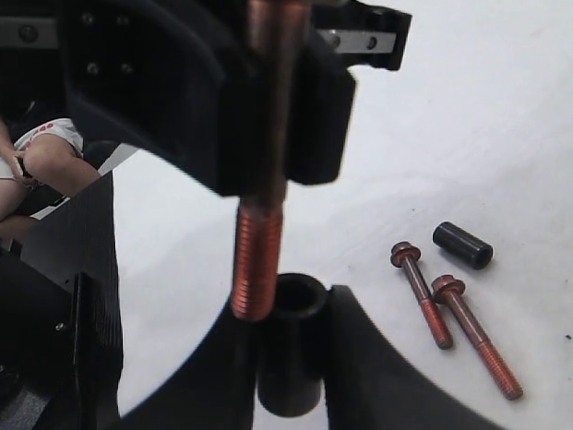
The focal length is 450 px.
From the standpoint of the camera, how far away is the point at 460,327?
0.875 feet

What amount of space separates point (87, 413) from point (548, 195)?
0.380 metres

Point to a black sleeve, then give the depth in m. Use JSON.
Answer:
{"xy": [292, 341], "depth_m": 0.105}

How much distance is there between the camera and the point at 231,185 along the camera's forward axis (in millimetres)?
67

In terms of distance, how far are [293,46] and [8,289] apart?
44.6 cm

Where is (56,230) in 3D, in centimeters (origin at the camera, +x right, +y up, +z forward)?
(-31.7, -2.1, 62.8)

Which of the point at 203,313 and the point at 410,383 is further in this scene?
the point at 203,313

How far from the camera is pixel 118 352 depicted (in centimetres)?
40.1

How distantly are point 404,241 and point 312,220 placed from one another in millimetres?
89

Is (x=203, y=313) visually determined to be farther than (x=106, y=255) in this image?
No

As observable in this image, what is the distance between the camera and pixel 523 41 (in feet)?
1.315

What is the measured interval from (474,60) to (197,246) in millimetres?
316

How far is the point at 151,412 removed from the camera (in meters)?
0.069

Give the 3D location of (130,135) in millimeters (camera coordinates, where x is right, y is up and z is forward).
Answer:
(-30, 15, 85)

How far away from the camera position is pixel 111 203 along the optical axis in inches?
23.50

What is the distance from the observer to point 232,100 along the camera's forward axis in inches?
2.37

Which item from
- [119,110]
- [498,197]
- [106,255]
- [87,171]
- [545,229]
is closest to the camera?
[119,110]

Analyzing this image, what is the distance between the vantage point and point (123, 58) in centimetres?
8.6
